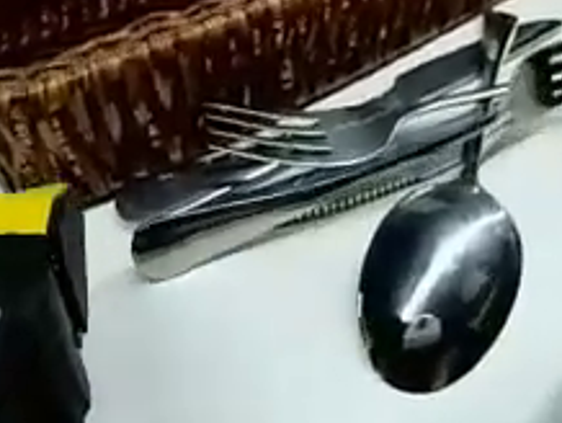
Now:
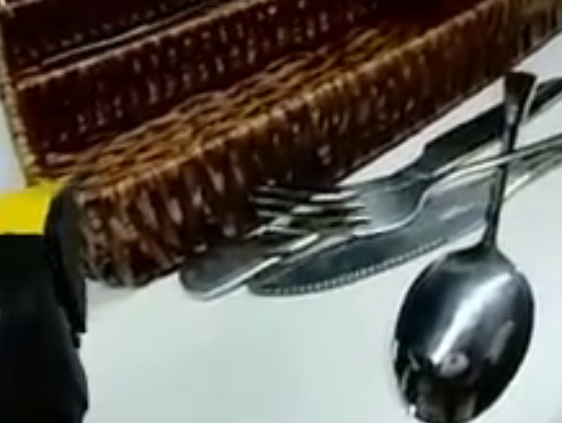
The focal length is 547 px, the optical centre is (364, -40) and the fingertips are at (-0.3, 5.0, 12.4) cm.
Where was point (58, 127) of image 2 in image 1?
out of view
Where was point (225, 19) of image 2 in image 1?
out of view
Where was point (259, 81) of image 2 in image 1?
[219, 2]
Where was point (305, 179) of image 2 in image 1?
[263, 102]
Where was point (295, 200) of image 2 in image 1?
[252, 122]
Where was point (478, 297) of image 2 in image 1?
[458, 240]
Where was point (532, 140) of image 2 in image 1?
[514, 76]
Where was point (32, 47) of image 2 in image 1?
out of view
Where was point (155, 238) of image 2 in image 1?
[90, 156]
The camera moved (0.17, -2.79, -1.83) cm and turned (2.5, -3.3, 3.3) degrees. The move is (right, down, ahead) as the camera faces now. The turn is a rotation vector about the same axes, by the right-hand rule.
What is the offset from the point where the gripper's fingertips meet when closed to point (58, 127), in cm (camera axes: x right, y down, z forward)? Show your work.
In image 1: out of view, so can't triangulate
Depth by eye ~ 21.2 cm
Right of the camera ~ -14.0 cm
Down from the camera ~ 7.6 cm
Offset = (right, down, depth) - fingertips = (-14.0, 7.6, 21.2) - (-0.3, 5.0, 12.4) = (-13.7, 2.6, 8.8) cm
Between the fingers? no
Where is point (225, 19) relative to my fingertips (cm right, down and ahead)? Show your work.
In image 1: out of view, so can't triangulate
Depth by eye ~ 25.9 cm
Right of the camera ~ -6.8 cm
Down from the camera ~ 2.9 cm
Offset = (right, down, depth) - fingertips = (-6.8, 2.9, 25.9) - (-0.3, 5.0, 12.4) = (-6.5, -2.1, 13.5) cm
Between the fingers? no
